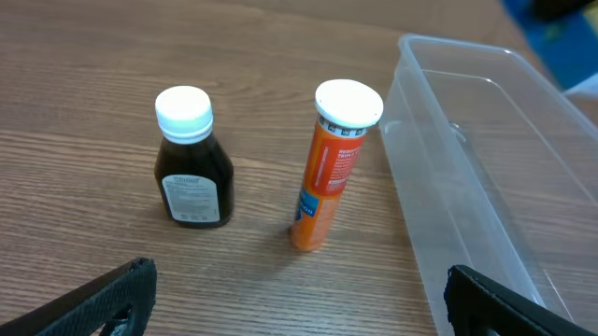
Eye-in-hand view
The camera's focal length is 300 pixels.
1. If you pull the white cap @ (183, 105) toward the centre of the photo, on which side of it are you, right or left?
Right
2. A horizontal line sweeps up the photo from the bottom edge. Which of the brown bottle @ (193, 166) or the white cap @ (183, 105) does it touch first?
The brown bottle
